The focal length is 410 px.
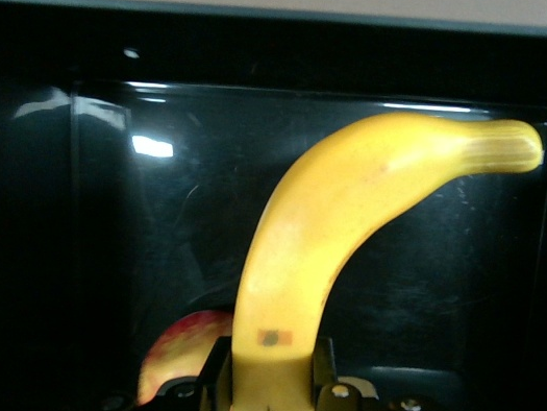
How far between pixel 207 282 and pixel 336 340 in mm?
92

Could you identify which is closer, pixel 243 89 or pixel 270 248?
pixel 270 248

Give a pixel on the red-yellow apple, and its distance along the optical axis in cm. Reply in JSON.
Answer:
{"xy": [182, 344], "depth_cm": 21.1}

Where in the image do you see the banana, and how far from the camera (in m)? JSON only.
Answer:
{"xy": [305, 249], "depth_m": 0.136}

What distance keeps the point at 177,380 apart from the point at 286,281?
0.062 m

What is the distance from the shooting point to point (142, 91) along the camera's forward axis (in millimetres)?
251

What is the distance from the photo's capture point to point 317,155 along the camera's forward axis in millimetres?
141

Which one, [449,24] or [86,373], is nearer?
[449,24]

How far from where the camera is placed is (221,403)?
0.131 m

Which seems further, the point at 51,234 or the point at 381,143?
the point at 51,234

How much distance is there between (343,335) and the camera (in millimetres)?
260

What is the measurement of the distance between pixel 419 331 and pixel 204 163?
0.577ft

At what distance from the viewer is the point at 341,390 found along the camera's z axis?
11.6 centimetres

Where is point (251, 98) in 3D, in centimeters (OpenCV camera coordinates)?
(-1.3, -6.4, 24.7)

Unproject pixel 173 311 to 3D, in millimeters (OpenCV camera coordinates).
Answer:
(-65, 69, 264)

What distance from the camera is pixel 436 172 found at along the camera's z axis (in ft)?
0.453

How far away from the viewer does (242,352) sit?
0.465 ft

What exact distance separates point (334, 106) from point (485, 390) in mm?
213

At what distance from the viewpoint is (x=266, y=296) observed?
0.139 metres

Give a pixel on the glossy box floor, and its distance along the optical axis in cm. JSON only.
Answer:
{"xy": [55, 239], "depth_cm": 24.4}
